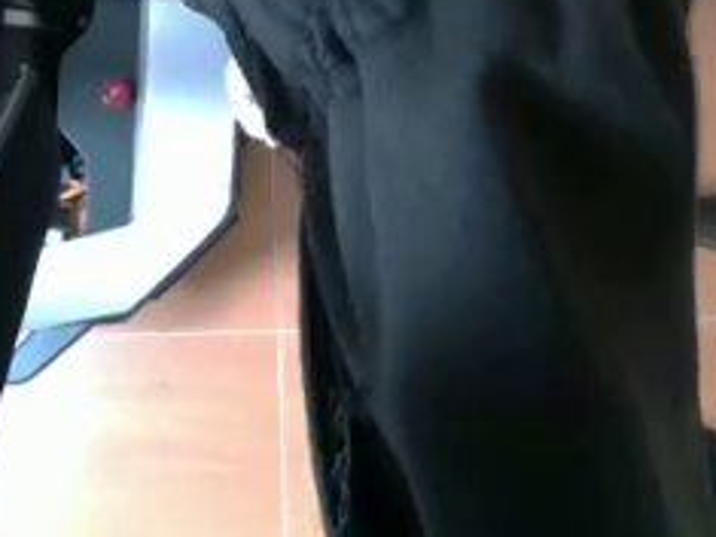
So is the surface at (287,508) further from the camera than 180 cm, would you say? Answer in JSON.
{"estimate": false}
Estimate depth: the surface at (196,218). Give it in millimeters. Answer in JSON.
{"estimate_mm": 986}
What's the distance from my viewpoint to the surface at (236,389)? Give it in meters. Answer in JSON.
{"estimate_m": 1.267}
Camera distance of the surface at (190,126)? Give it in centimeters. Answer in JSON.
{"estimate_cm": 97.4}
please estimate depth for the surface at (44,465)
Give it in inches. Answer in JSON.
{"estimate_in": 50.3}
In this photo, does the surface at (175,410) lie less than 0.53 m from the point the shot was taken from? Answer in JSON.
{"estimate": false}
